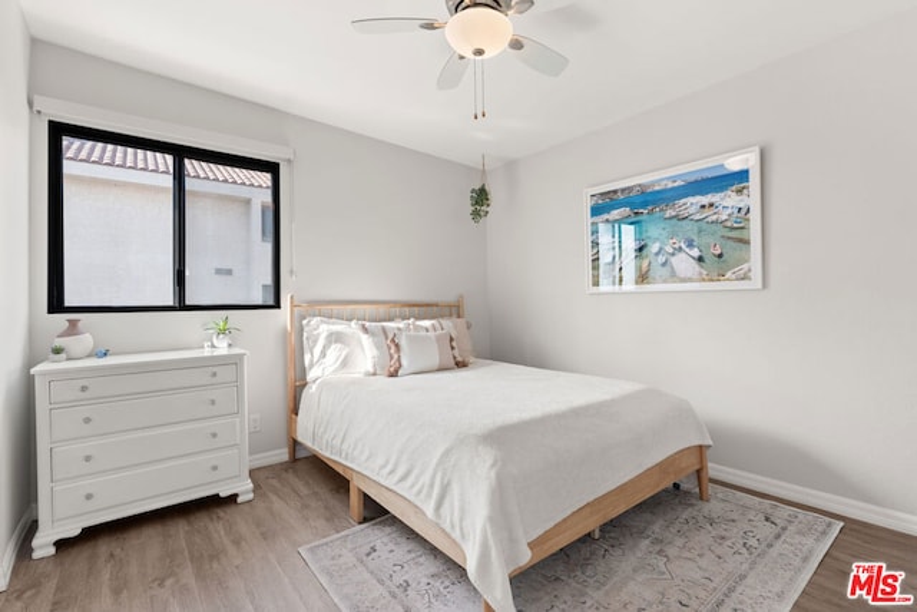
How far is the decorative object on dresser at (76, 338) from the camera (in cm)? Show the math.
Endpoints: (73, 317), (73, 359)
True span ≈ 22.5 cm
Span in the image = 359 - 317 = 42 px
Focal length ≈ 420 px
Distance from the camera = focal length × true span / span in the image = 420 × 22.5 / 42 = 225.0 cm
